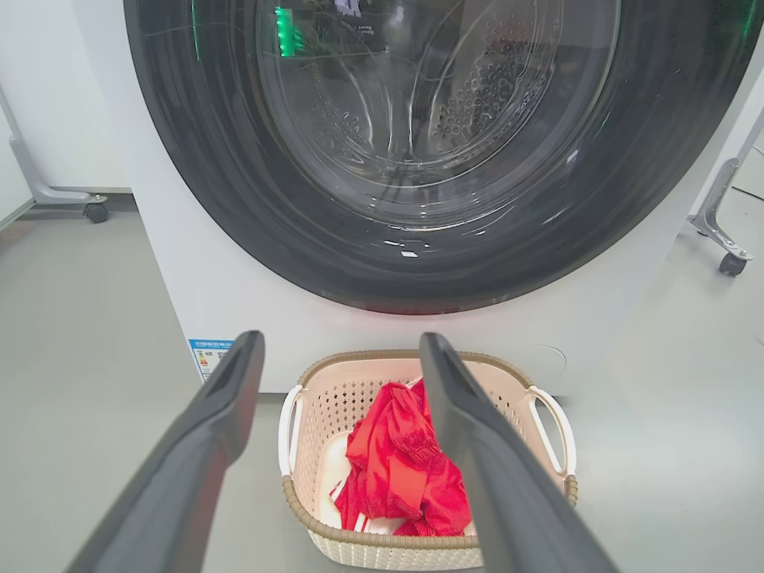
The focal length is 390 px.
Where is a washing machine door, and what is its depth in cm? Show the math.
Pixel: (254, 214)
Opposite edges: (170, 157), (697, 157)
Apparent size = 697 − 170 = 527 px
True size ≈ 44.1 cm
Depth = focal length × true size / apparent size = 390 × 44.1 / 527 = 32.6 cm
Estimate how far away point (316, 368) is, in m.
0.456
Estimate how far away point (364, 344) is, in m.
0.497
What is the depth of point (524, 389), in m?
0.444
